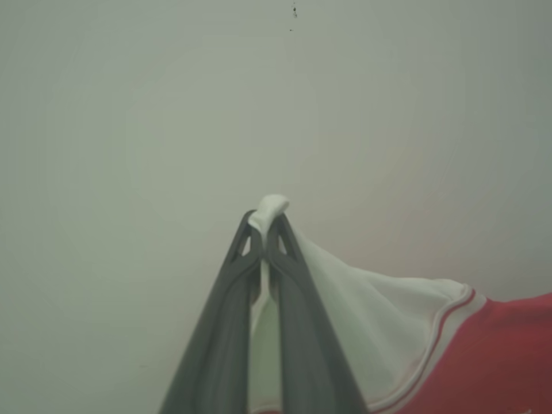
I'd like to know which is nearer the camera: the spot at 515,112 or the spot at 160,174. The spot at 160,174.
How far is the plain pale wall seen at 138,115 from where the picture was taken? 26.9 cm.
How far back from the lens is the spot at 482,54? 30.9 cm.
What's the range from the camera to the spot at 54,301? 28.8 cm.
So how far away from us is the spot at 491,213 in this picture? 41.0 cm.
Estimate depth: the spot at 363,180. 30.8 cm.
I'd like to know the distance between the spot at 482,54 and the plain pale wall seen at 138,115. 38.1 cm.
